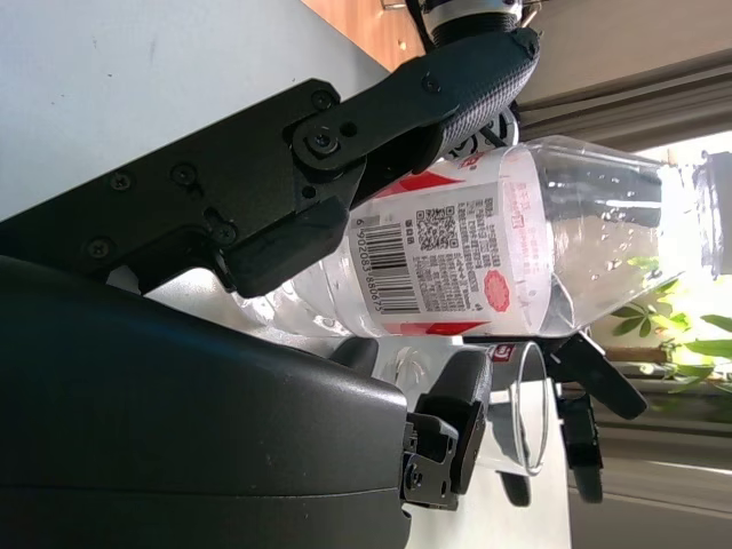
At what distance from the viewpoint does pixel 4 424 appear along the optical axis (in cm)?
4.5

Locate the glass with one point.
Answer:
(520, 405)

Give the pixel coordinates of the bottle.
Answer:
[492, 245]
